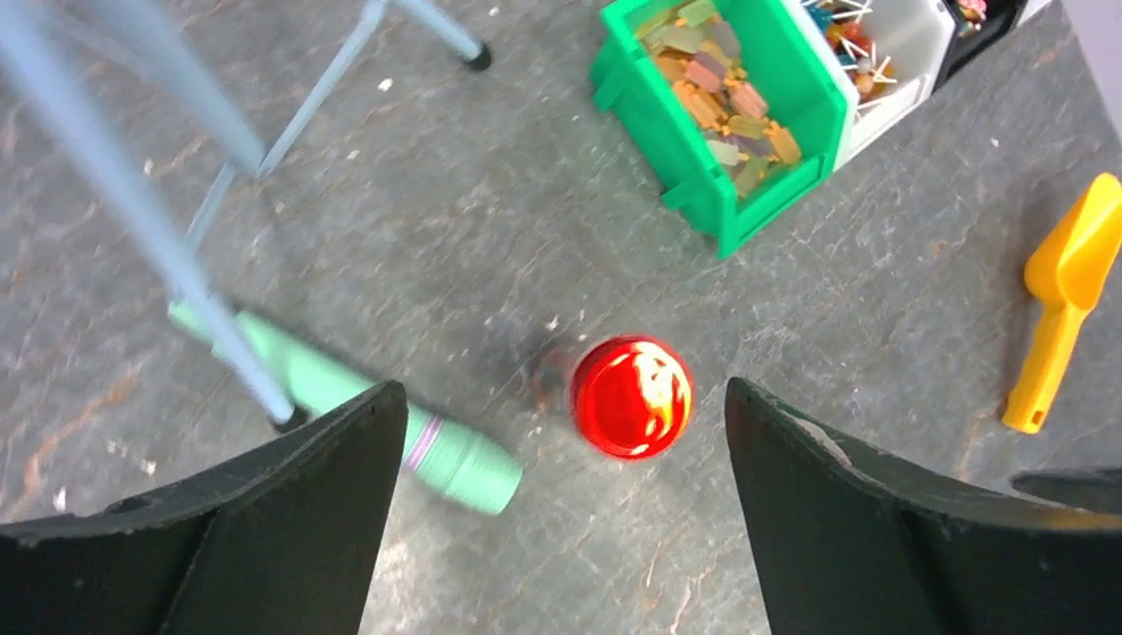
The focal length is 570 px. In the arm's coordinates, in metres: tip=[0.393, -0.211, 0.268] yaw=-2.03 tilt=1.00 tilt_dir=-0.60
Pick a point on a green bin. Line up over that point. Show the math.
Green bin: at (811, 109)
Going straight down, the gripper lands at: (487, 384)
Gap right in the image ≈ 0.225 m
Gap up in the image ≈ 0.195 m
Image right, in the arm's axes = (cos(yaw), sin(yaw)) = (cos(-2.03), sin(-2.03)) = (-0.443, -0.896)
Image up, in the arm's axes = (-sin(yaw), cos(yaw)) = (0.896, -0.443)
Move = gap right × image right + gap up × image up = 0.225 × (-0.443, -0.896) + 0.195 × (0.896, -0.443) = (0.075, -0.288) m
Target = tip + move = (0.393, -0.211) + (0.075, -0.288) = (0.468, -0.499) m
Distance to move = √(0.075² + (-0.288)²) = 0.298 m
Already lined up (within 0.02 m)? 0.298 ≥ 0.02, so no
